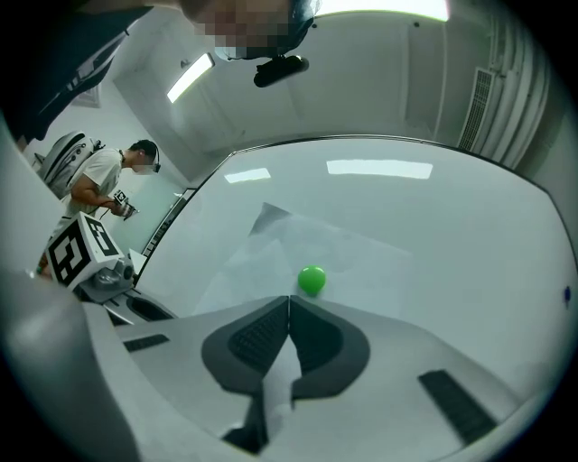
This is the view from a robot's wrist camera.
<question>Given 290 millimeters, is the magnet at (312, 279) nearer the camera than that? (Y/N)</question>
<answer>Y</answer>
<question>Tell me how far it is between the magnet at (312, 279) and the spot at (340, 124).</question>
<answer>205.5 centimeters</answer>
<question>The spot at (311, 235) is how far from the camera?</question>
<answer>17.6 centimeters</answer>
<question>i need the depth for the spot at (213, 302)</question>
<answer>16.0 centimeters</answer>
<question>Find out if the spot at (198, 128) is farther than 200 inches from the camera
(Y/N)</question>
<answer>N</answer>
